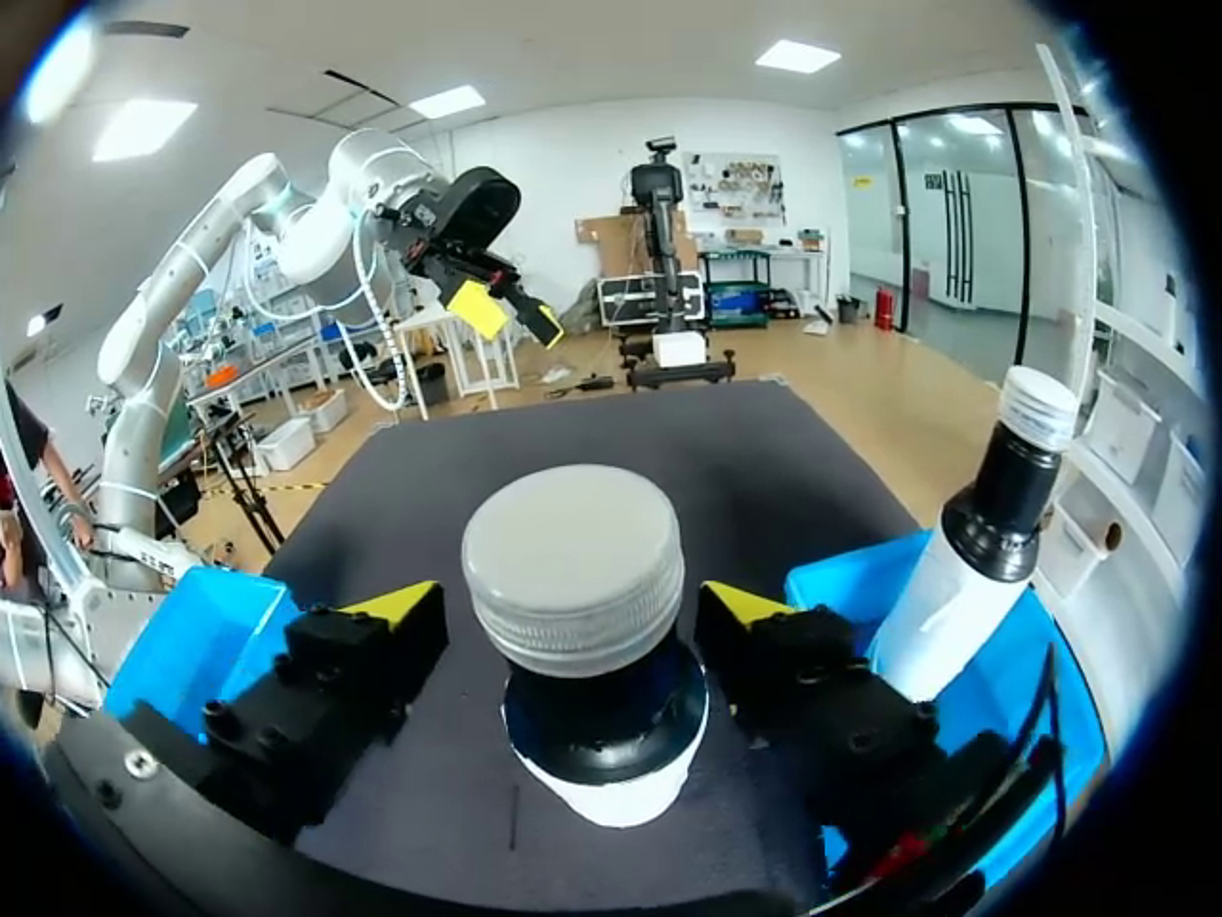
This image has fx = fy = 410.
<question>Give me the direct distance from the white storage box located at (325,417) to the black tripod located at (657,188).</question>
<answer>279.6cm</answer>
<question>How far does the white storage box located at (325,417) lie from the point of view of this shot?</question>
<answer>262.0cm</answer>
